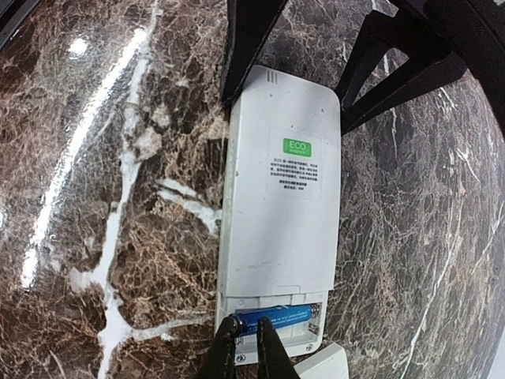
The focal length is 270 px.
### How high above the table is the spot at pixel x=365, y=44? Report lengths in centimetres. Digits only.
3.3

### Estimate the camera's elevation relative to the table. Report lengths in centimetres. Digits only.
11.6

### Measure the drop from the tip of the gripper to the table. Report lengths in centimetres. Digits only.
2.5

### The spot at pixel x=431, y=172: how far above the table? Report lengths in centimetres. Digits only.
0.0

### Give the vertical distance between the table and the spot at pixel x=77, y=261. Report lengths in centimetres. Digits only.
0.0

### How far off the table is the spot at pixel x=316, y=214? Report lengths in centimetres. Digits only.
1.7

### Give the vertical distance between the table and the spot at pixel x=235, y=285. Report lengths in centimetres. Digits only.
1.7

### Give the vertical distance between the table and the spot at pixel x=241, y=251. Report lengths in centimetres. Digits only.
1.7

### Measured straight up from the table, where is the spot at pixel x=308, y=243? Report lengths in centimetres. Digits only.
1.7

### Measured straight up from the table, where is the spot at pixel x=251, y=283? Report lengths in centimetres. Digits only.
1.7

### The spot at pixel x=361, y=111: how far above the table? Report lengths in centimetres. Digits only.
2.8

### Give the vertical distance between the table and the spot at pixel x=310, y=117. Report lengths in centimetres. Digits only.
1.8

